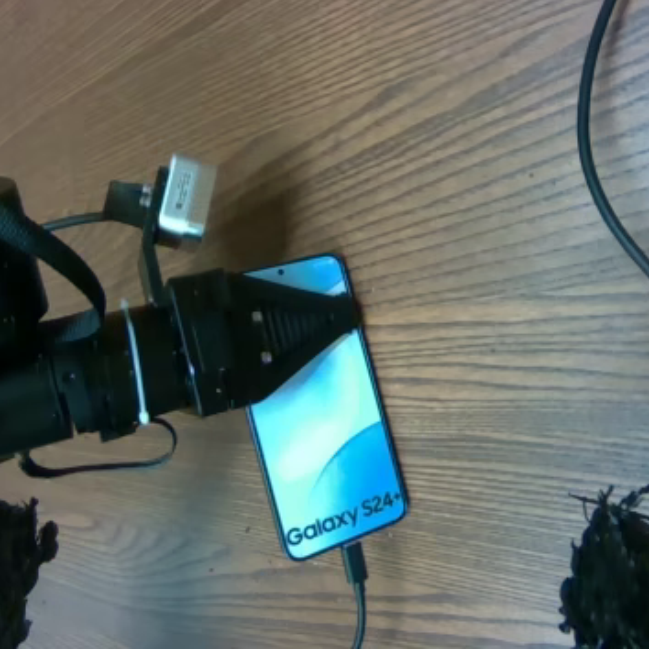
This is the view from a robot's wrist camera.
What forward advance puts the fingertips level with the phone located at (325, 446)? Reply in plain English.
The fingertips would come level with the phone located at (325, 446) after a forward move of 0.202 meters.
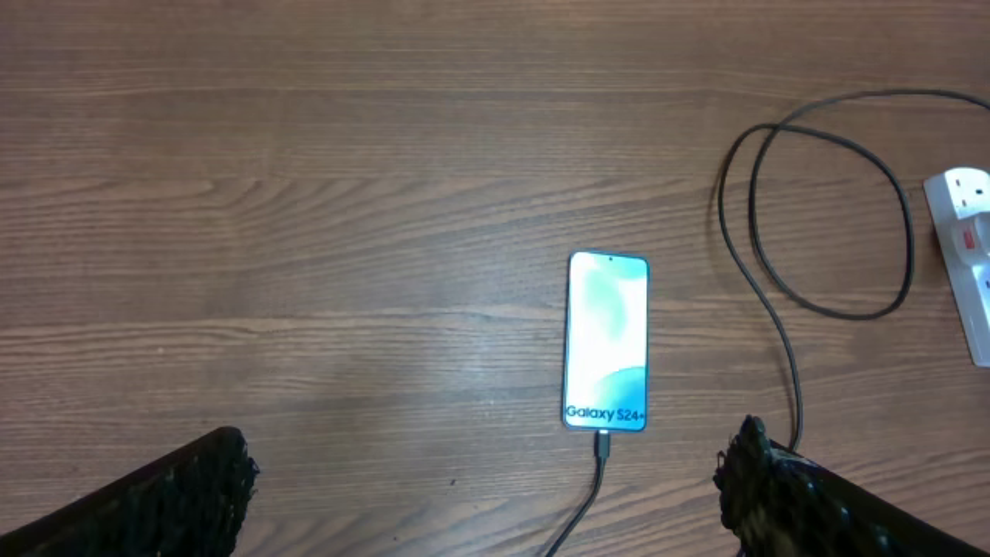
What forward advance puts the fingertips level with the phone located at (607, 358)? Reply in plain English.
The fingertips would come level with the phone located at (607, 358) after a forward move of 0.302 meters.
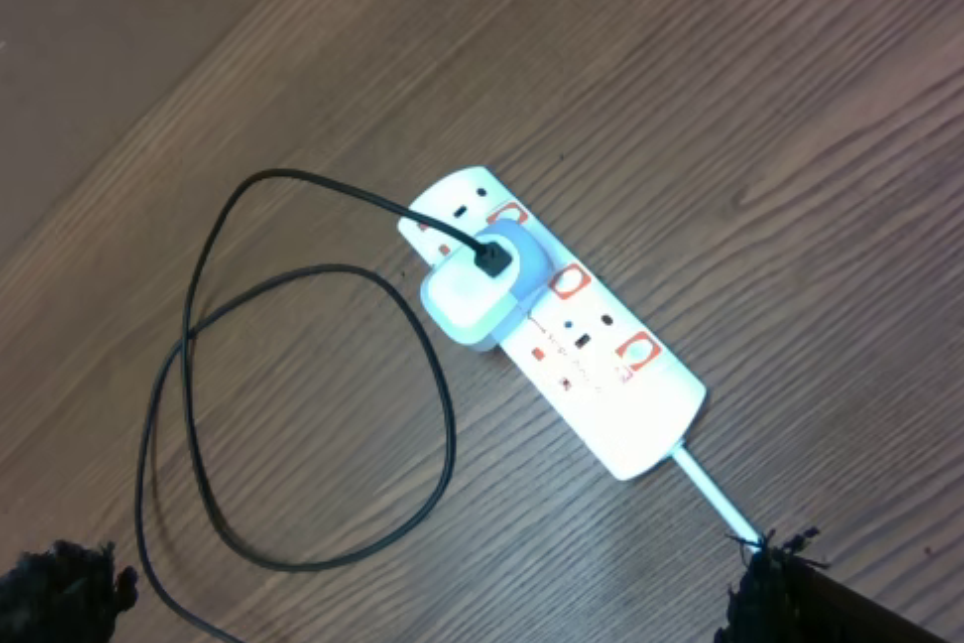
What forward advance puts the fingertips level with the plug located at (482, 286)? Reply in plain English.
The fingertips would come level with the plug located at (482, 286) after a forward move of 0.248 meters.
